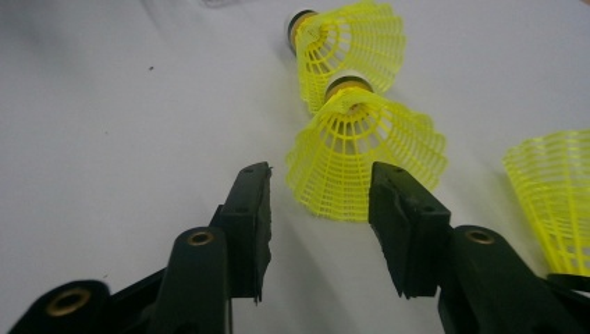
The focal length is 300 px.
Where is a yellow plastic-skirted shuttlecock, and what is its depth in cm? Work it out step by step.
Location: (547, 162)
Opposite edges: (546, 137), (546, 256)
Span in the image = 256 - 137 = 119 px
Real span ≈ 5.2 cm
Depth = focal length × real span / span in the image = 300 × 5.2 / 119 = 13.1 cm
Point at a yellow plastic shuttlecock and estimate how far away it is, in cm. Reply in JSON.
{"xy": [356, 45], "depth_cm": 17.7}
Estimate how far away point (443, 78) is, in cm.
21.0
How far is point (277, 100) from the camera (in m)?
0.184
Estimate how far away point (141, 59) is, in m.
0.192
